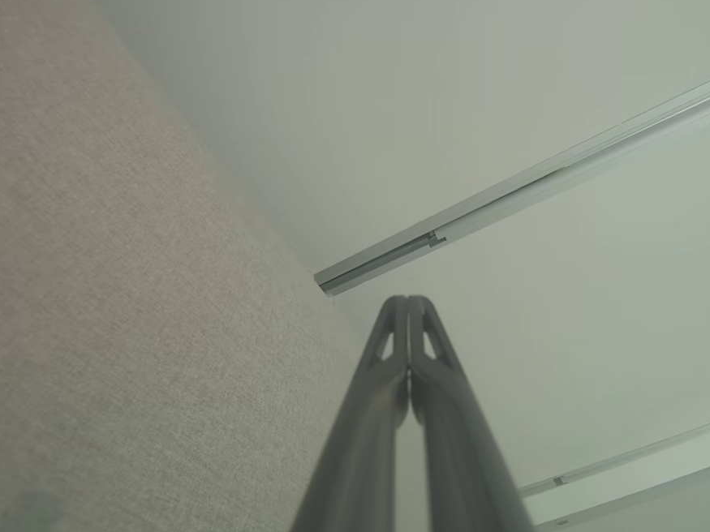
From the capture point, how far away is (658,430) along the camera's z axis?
102.7cm

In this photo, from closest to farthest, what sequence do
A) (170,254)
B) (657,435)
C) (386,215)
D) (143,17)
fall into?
(170,254), (143,17), (386,215), (657,435)

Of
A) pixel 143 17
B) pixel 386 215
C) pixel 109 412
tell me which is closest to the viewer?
pixel 109 412

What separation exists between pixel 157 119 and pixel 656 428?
1.346 metres

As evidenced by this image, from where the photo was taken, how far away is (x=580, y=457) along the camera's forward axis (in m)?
1.103

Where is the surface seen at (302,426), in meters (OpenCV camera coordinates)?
(-0.036, 0.113, 0.294)

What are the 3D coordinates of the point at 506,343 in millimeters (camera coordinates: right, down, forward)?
(338, 176, 869)

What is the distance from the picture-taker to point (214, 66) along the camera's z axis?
1.866 ft

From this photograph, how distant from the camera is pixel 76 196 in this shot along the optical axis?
0.705ft

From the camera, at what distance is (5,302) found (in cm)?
16.5

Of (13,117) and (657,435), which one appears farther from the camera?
(657,435)

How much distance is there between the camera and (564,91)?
1.856 ft

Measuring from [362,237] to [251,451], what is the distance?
1.683 feet

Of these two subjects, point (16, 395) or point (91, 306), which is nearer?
point (16, 395)

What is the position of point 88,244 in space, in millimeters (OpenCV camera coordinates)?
(-127, -10, 209)

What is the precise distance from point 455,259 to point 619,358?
0.510 meters

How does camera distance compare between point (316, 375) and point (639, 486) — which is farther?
point (639, 486)

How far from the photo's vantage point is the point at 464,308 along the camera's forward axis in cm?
82.0

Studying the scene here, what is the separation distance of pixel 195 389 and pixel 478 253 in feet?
2.026

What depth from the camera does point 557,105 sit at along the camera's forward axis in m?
0.579

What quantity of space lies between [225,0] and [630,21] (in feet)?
1.815

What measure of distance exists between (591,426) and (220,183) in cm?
113.0

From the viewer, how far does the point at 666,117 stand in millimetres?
577
